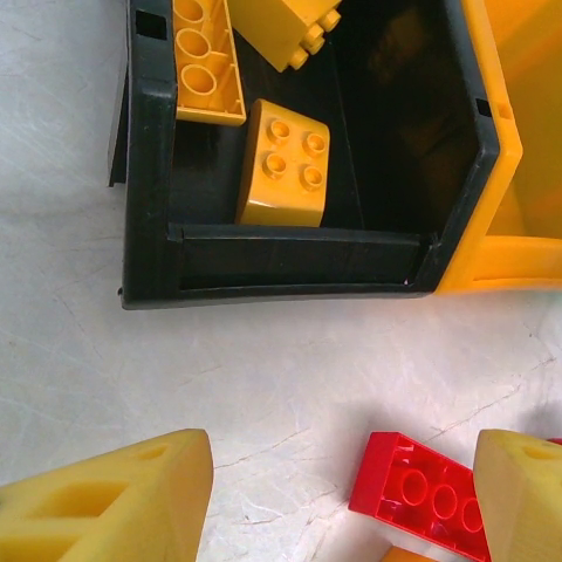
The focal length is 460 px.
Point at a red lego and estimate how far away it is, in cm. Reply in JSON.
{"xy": [429, 498], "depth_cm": 17.8}
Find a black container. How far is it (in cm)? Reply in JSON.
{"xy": [148, 246], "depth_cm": 12.6}
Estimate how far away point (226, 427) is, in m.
0.17
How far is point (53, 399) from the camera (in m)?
0.14
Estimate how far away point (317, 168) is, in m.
0.19
